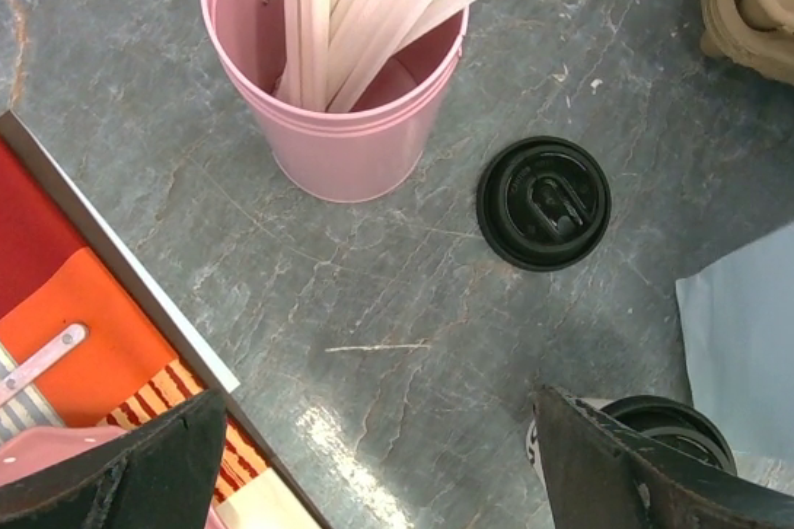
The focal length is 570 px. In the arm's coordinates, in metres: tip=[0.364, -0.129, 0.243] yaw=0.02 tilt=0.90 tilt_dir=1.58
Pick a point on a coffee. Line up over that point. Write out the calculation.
Coffee: pixel (662, 417)
Where the gripper would land: (382, 363)
Gap right in the image ≈ 0.133 m
Gap up in the image ≈ -0.023 m
Image right, in the arm's axes = (cos(yaw), sin(yaw)) = (cos(0.02), sin(0.02)) = (1.000, 0.020)
Image up, in the arm's axes = (-sin(yaw), cos(yaw)) = (-0.020, 1.000)
Move = gap right × image right + gap up × image up = 0.133 × (1.000, 0.020) + (-0.023) × (-0.020, 1.000) = (0.133, -0.020) m
Goal = tip + move = (0.364, -0.129) + (0.133, -0.020) = (0.497, -0.149) m
Distance to move = √(0.133² + (-0.020)²) = 0.134 m
Lined up already (within 0.02 m)? 0.134 ≥ 0.02, so no
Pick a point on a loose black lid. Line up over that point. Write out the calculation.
Loose black lid: pixel (544, 203)
Where the gripper would land: (382, 363)
Gap right in the image ≈ 0.105 m
Gap up in the image ≈ 0.102 m
Image right, in the arm's axes = (cos(yaw), sin(yaw)) = (cos(0.02), sin(0.02)) = (1.000, 0.020)
Image up, in the arm's axes = (-sin(yaw), cos(yaw)) = (-0.020, 1.000)
Move = gap right × image right + gap up × image up = 0.105 × (1.000, 0.020) + 0.102 × (-0.020, 1.000) = (0.103, 0.104) m
Goal = tip + move = (0.364, -0.129) + (0.103, 0.104) = (0.467, -0.025) m
Distance to move = √(0.103² + 0.104²) = 0.146 m
Lined up already (within 0.02 m)? 0.146 ≥ 0.02, so no
